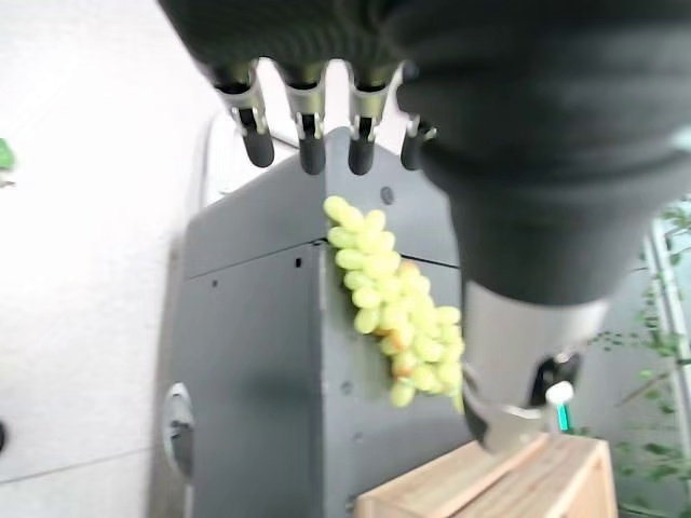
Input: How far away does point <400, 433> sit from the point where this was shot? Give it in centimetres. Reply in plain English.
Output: The depth is 35.0 cm.
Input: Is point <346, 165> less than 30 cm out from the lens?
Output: nope
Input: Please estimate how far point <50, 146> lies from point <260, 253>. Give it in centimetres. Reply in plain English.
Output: Roughly 44.2 cm in a straight line.
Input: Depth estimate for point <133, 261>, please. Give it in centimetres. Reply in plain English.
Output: It's roughly 58.6 cm from the lens.
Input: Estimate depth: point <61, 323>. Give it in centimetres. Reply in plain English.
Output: It's roughly 50.9 cm from the lens.
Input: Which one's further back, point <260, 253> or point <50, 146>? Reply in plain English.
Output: It would be point <50, 146>.
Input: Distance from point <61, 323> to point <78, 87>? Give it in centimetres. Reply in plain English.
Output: About 40.8 cm, straight-line.
